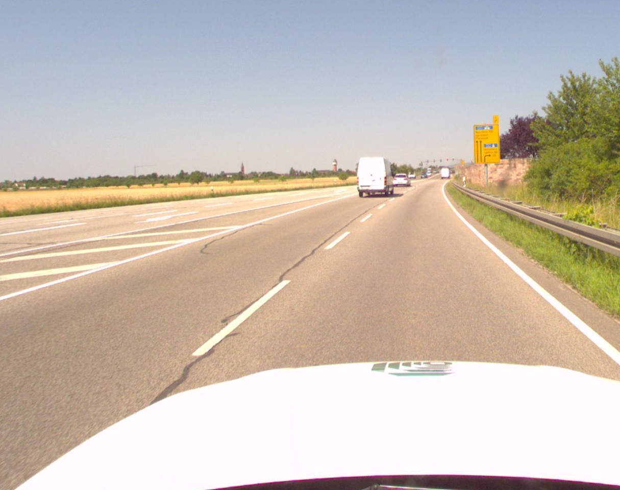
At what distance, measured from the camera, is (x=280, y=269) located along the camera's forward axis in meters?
8.55

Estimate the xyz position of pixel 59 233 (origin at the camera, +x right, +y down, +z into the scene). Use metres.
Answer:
(-6.75, -0.45, 15.54)

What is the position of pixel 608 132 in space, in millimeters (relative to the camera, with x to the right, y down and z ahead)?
(12127, -4373, 17921)

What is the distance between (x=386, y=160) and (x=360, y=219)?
16326 millimetres

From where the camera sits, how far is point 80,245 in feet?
40.8

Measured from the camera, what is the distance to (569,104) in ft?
85.5

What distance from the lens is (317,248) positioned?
10.6 meters

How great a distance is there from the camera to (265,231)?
14.3 m

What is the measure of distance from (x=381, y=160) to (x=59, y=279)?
80.7 ft

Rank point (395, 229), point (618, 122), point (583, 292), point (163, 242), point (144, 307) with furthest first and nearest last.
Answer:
point (618, 122) → point (395, 229) → point (163, 242) → point (144, 307) → point (583, 292)

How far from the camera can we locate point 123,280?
8.17 metres

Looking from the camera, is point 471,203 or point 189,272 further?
point 471,203

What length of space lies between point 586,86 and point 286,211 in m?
18.8

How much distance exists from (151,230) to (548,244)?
10939mm

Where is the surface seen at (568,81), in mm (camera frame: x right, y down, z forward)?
(15579, -9607, 26648)

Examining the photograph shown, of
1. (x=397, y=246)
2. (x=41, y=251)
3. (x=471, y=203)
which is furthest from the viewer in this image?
(x=471, y=203)

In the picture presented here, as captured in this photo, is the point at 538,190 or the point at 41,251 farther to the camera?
the point at 538,190

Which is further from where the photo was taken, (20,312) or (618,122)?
(618,122)

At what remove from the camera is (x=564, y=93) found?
25.6 meters

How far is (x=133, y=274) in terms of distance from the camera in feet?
28.2

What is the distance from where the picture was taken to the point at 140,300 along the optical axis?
6850 millimetres

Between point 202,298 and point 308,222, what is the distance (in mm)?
10098

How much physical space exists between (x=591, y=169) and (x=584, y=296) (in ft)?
47.1
